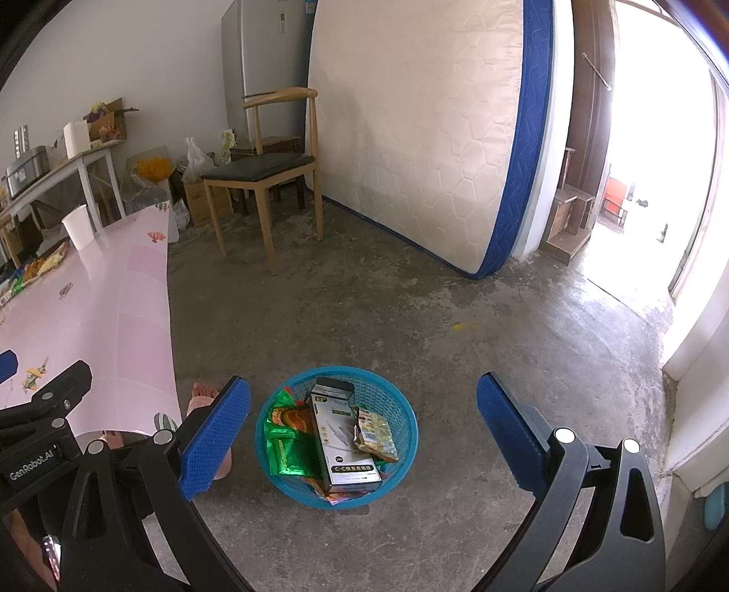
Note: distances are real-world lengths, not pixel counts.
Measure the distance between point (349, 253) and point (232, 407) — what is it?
114.6cm

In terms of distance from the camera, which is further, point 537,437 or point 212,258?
point 212,258

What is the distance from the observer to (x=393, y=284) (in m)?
1.037

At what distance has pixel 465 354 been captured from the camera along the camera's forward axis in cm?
77.9

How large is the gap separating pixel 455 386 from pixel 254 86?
79.16 inches

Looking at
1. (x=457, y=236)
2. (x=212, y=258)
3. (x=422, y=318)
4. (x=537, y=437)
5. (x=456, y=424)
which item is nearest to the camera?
(x=537, y=437)

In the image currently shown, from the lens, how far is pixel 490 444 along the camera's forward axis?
0.559 m

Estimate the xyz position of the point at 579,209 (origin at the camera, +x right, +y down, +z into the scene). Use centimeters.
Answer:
(131.1, -55.1, 124.5)

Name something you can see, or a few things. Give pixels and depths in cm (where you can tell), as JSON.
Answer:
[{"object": "mattress", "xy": [424, 137], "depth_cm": 95.8}, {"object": "wooden chair", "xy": [269, 176], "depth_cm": 86.9}, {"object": "blue mesh basket", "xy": [401, 412]}, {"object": "grey box", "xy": [344, 435], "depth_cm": 40.7}, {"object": "open doorway", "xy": [647, 182]}, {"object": "snack packet", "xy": [376, 433], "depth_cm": 42.3}]

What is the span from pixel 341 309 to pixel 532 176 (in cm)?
87.3

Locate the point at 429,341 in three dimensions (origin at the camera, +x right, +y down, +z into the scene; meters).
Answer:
(0.206, 0.122, 0.823)

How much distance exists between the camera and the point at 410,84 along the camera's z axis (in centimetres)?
89.2

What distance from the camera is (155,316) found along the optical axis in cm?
27.5

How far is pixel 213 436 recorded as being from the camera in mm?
80

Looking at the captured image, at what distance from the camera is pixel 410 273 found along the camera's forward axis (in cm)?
109.5

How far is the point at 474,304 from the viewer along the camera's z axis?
95.2cm

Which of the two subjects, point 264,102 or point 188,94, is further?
point 188,94

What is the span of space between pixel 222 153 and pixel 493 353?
2.216 meters
